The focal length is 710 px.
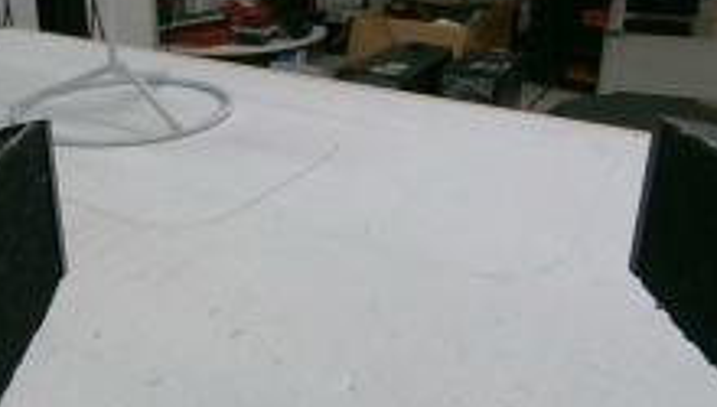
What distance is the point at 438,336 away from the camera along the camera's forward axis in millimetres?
235

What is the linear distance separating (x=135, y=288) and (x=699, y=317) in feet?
0.650

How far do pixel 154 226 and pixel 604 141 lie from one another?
25.3 centimetres

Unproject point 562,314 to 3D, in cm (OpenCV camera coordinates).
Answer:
(6.7, 3.6, 25.1)

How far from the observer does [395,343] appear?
0.758 feet

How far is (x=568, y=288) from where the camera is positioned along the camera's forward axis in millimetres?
267

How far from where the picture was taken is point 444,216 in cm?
31.5

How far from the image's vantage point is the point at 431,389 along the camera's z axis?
0.696 feet

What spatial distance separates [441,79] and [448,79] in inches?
0.70

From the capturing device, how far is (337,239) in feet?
0.956

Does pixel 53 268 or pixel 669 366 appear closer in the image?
pixel 53 268

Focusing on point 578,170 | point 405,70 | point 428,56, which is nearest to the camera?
point 578,170

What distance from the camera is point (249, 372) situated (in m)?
0.213

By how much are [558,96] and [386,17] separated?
2.397 ft

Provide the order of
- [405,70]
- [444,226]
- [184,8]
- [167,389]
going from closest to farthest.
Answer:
[167,389]
[444,226]
[405,70]
[184,8]

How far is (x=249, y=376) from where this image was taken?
211mm

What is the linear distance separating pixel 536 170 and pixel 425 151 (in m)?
0.057

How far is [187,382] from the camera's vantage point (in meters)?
0.207

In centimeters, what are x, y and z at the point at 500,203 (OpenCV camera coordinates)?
(6.2, -0.1, 32.9)

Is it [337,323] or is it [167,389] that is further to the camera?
[337,323]

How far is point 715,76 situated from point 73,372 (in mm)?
1865

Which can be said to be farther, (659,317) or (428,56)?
(428,56)

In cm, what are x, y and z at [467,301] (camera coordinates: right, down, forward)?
(3.7, 3.3, 25.5)
